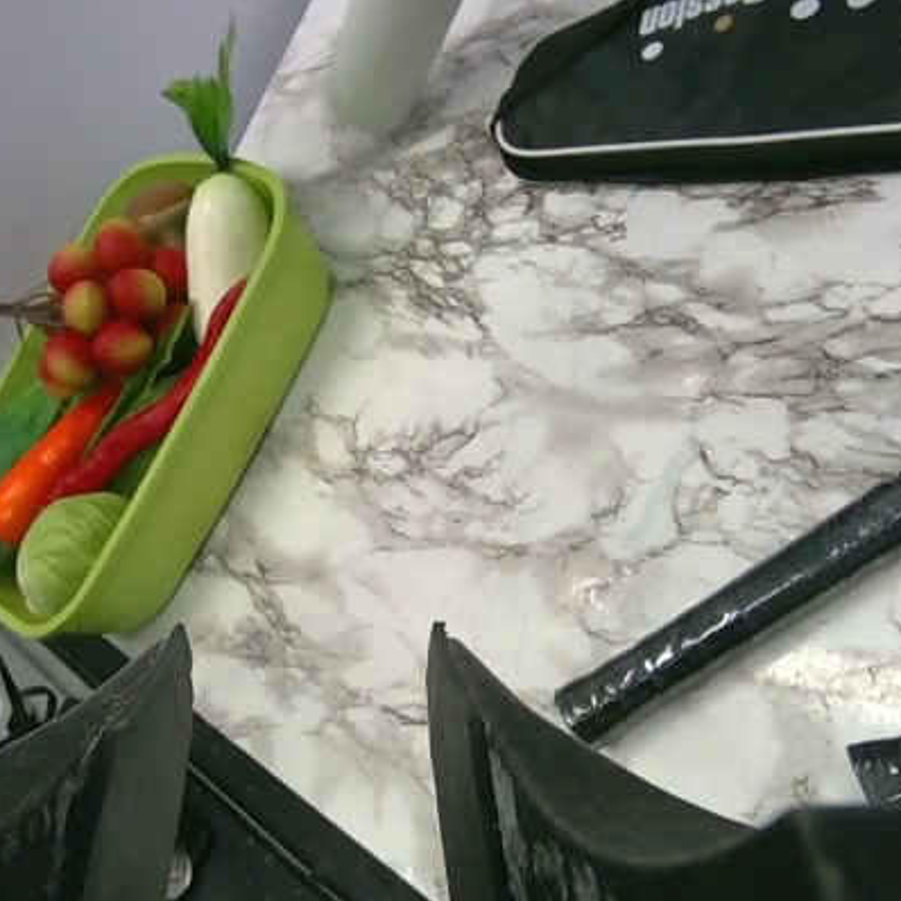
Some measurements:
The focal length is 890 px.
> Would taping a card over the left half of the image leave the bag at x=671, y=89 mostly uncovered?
Yes
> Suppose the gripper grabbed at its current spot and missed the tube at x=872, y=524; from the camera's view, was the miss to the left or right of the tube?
Left
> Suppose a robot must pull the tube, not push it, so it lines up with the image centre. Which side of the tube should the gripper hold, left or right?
Left
